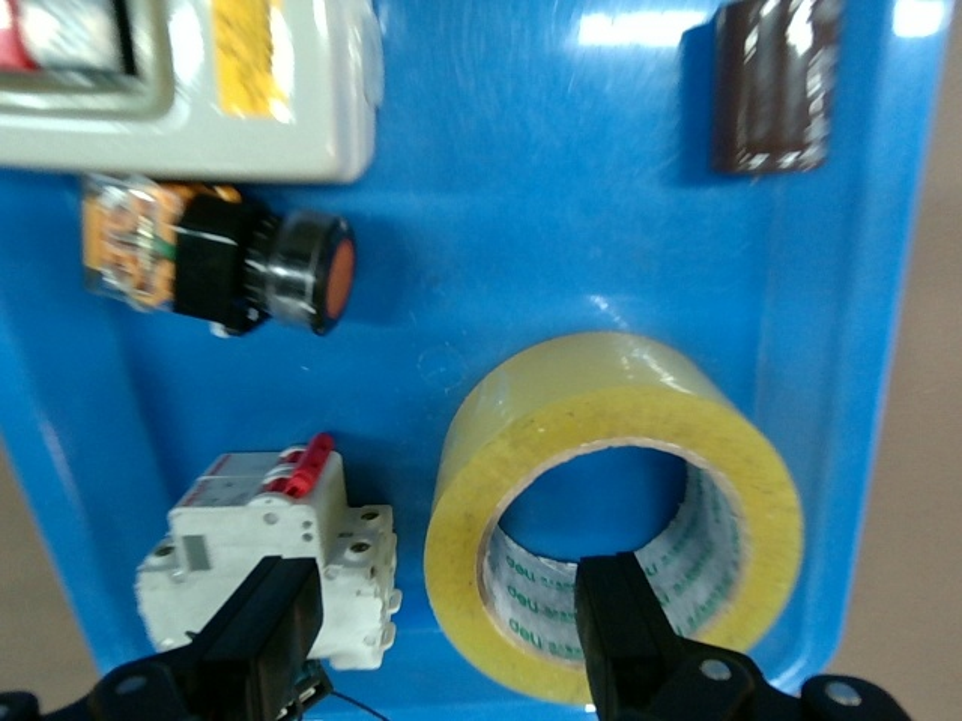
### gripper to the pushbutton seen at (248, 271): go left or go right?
left

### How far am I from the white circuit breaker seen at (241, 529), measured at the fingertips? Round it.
3 inches

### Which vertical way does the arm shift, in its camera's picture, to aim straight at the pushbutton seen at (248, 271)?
up

